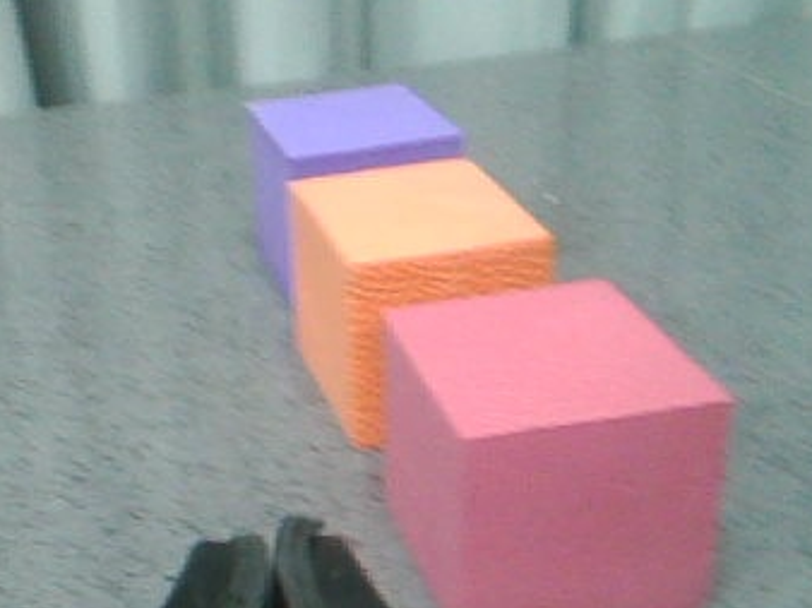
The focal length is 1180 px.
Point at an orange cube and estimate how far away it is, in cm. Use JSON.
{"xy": [390, 239], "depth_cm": 32.4}
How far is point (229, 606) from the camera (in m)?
0.100
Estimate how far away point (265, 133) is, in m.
0.413
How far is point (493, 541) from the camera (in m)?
0.252
